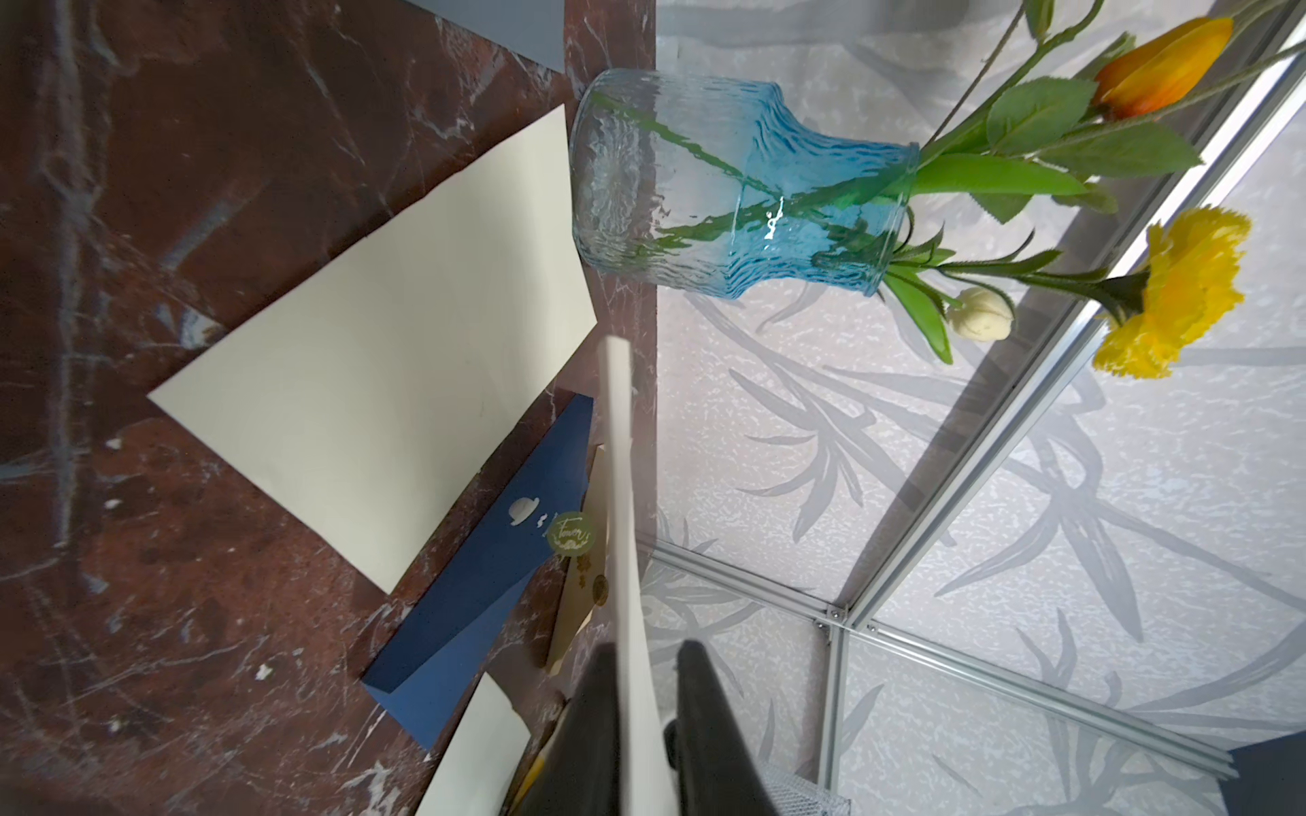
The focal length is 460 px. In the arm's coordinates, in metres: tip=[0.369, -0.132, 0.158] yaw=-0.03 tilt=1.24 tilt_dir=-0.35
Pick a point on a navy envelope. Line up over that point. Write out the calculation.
Navy envelope: pixel (494, 559)
Spot straight below the gripper: (170, 469)
Error right in the image ~ 0.064 m
Error up in the image ~ -0.145 m
Image right, in the arm's axes = (cos(yaw), sin(yaw)) = (cos(-0.03), sin(-0.03)) = (1.000, -0.030)
Image up, in the arm's axes = (-sin(yaw), cos(yaw)) = (0.030, 1.000)
Move = error right * image right + error up * image up = 0.064 * (1.000, -0.030) + (-0.145) * (0.030, 1.000) = (0.060, -0.147) m
New position = tip + move = (0.369, -0.132) + (0.060, -0.147) = (0.429, -0.279) m
Distance to move = sqrt(0.060**2 + (-0.147)**2) = 0.159 m
Lined up before moving (within 0.02 m)? 0.159 >= 0.02, so no
